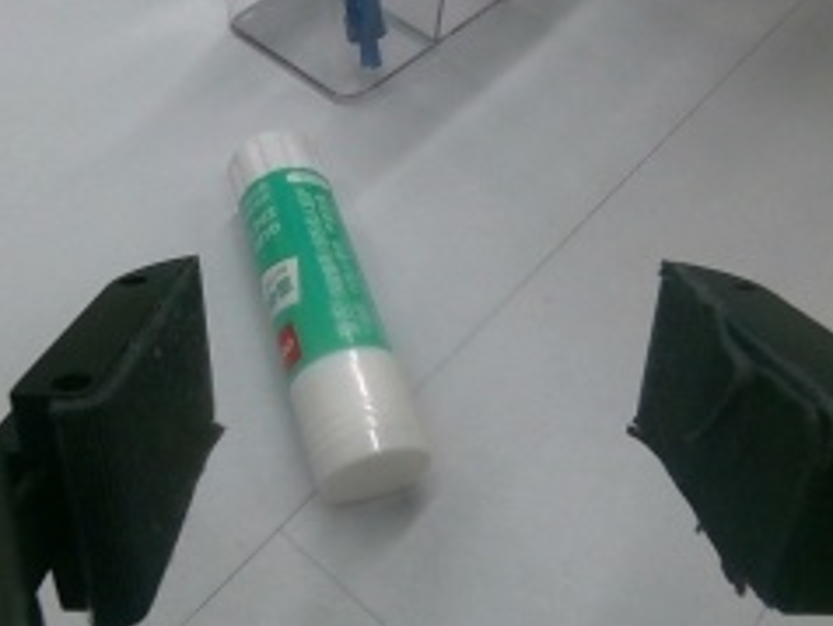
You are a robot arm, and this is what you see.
The glue stick width? Report lengths in mm. 22
